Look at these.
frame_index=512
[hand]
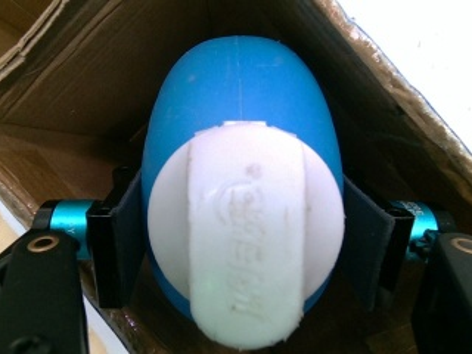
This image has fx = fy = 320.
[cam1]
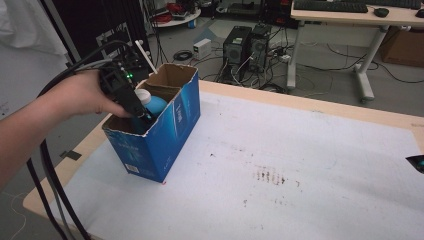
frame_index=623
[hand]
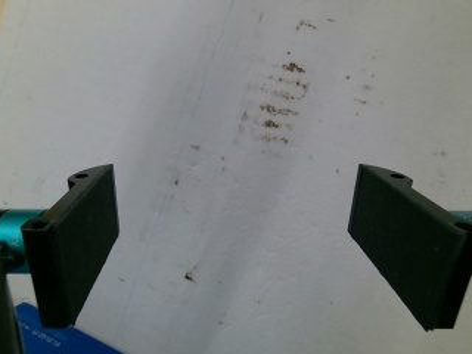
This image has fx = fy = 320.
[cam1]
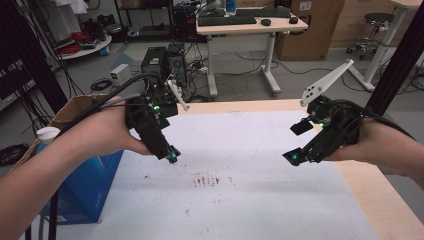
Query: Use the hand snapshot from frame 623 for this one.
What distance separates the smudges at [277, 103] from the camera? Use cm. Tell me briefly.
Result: 24.6cm, roughly.
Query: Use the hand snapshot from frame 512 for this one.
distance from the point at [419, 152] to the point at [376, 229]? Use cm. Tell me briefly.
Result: roughly 3.1cm
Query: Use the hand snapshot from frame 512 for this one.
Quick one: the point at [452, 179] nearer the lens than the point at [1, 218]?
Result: Yes.
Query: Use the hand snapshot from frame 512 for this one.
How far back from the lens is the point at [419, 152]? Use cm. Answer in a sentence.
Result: The depth is 9.6cm.
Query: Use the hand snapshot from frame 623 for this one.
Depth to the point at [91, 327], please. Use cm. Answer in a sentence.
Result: I'd estimate 25.9cm.
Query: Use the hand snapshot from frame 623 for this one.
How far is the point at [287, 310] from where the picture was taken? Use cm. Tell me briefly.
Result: Roughly 24.4cm from the viewpoint.
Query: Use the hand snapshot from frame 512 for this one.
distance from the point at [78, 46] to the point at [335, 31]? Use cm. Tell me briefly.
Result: Just about 7.7cm.
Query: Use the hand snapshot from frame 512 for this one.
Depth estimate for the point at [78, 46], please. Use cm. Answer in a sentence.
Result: I'd say 9.8cm.
